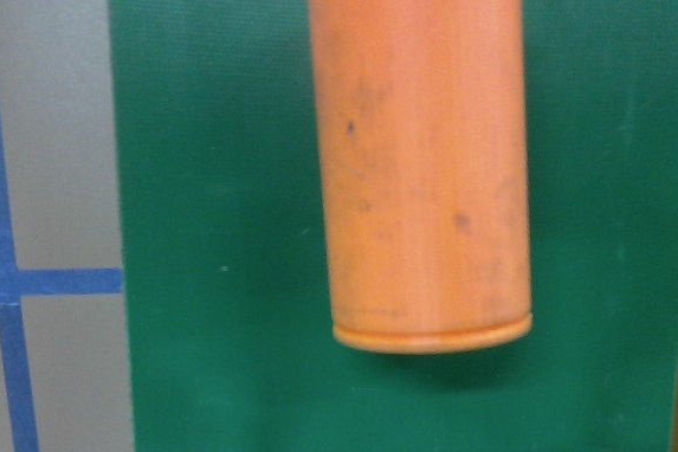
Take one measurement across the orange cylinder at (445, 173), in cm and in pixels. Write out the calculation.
True size ≈ 4.5 cm
Opposite edges: (321, 177), (526, 171)
Apparent size = √((526 − 321)² + (177 − 171)²) = 205 px
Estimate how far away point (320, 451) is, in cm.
15.1
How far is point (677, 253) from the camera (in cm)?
14.7
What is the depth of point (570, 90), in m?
0.140
